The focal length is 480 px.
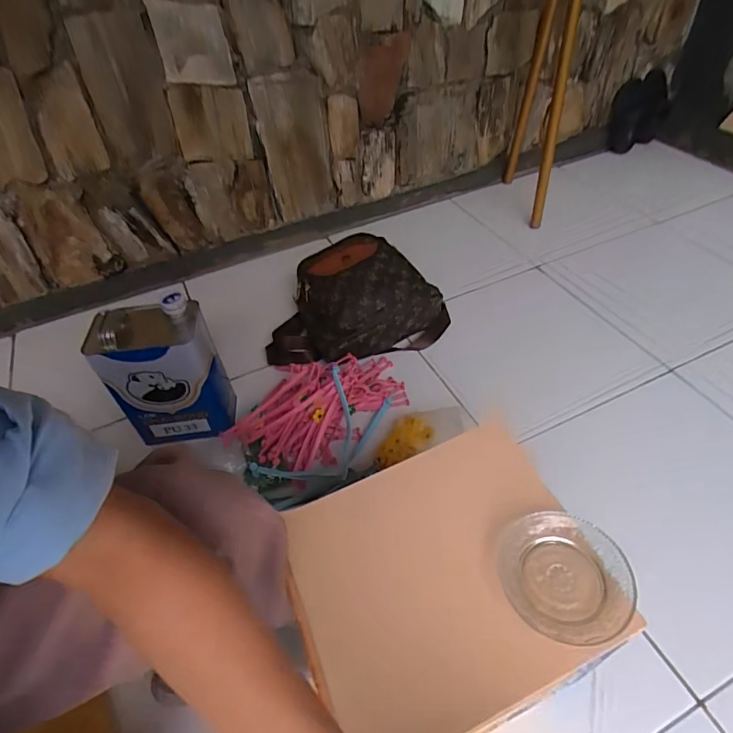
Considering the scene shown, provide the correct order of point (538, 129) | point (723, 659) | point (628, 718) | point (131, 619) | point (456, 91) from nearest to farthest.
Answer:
1. point (131, 619)
2. point (628, 718)
3. point (723, 659)
4. point (456, 91)
5. point (538, 129)

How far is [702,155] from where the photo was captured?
1350mm

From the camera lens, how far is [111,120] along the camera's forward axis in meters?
0.92

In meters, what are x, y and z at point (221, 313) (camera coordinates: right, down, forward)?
(-0.353, -0.129, 1.169)

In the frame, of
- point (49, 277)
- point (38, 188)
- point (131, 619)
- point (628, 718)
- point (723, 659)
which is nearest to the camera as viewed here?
point (131, 619)

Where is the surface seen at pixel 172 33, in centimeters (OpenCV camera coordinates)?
(-35.8, -61.5, 88.8)

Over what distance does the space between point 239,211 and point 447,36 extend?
59.7cm

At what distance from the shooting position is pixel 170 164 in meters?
1.01

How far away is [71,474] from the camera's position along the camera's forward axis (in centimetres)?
23.3

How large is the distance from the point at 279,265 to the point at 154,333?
19.39 inches

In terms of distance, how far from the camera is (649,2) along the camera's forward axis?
3.973 feet

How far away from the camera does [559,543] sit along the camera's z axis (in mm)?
461

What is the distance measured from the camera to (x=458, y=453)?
52.5 cm

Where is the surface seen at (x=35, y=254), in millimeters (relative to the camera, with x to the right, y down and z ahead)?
(-695, -235, 1009)

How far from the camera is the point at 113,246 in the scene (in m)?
1.07

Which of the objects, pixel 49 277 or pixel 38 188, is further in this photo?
pixel 49 277

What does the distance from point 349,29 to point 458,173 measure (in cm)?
46.3

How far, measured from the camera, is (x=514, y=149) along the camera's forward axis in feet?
4.40

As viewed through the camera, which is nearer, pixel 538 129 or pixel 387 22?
pixel 387 22

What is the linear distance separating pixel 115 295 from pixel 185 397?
498mm

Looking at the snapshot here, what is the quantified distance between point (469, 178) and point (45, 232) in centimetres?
103.1

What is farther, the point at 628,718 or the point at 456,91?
the point at 456,91

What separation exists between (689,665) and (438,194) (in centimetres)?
110.5
